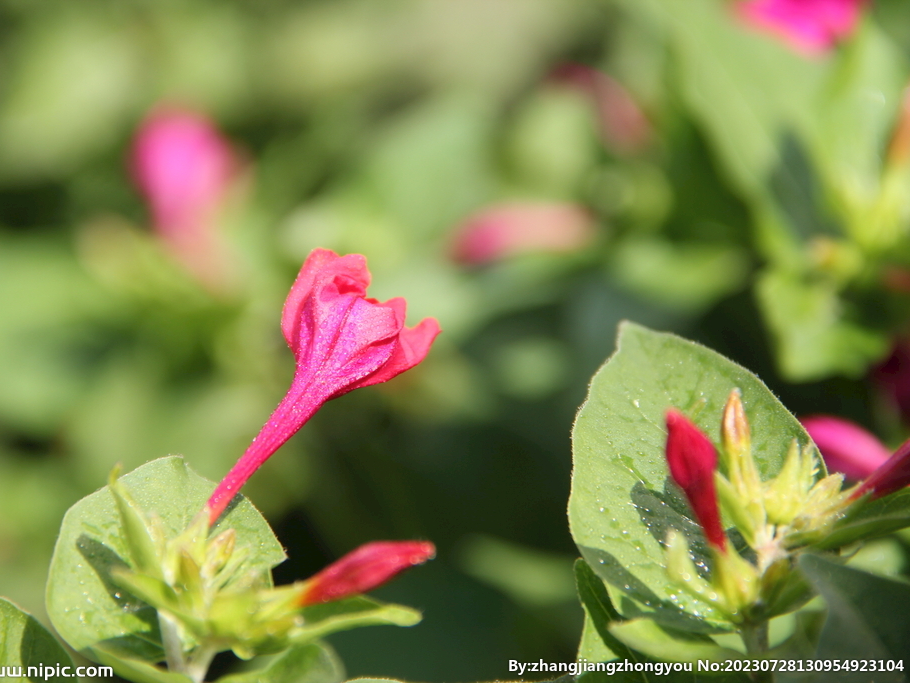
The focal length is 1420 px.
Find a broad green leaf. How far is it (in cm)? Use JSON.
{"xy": [639, 467], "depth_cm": 20.5}
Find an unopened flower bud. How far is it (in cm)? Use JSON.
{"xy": [695, 473], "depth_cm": 18.9}
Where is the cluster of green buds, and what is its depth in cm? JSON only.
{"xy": [749, 513], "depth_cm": 19.7}
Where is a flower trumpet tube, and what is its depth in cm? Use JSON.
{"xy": [329, 353], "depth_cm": 21.3}
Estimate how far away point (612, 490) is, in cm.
20.2
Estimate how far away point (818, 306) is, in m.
0.276
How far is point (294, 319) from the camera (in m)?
0.214
